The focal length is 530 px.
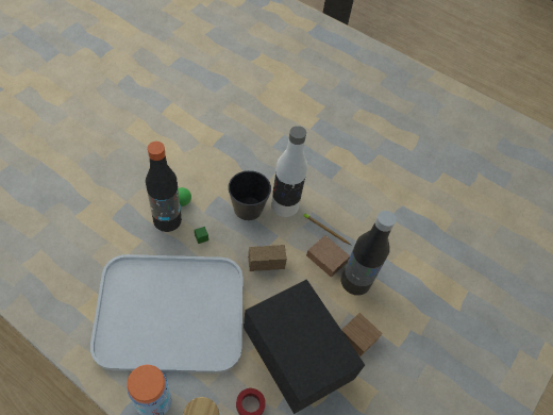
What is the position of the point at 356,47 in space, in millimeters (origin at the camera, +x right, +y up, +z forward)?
(211, 424, 1468)

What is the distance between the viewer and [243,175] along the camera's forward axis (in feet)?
3.644

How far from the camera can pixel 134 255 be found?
1042 millimetres

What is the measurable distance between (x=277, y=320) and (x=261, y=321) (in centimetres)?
2.8

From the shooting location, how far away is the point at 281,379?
892mm

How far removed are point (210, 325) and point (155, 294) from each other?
0.407 feet

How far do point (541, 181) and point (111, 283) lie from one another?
38.23 inches

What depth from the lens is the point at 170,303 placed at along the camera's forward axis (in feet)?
3.292

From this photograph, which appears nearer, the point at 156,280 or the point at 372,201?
the point at 156,280

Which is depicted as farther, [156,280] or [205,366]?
[156,280]

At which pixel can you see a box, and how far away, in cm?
(301, 345), 89.6 cm

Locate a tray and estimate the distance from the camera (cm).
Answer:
(169, 314), 99.1 cm

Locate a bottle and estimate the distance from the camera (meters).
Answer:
(368, 255), 0.936 meters

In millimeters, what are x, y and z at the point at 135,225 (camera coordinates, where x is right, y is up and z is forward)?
(-295, -36, 1099)

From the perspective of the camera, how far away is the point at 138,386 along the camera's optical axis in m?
0.804

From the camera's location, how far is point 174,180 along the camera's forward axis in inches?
39.12

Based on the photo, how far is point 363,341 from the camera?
970mm

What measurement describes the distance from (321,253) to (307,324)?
0.626ft

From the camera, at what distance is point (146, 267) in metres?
1.042

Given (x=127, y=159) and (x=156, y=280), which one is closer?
(x=156, y=280)
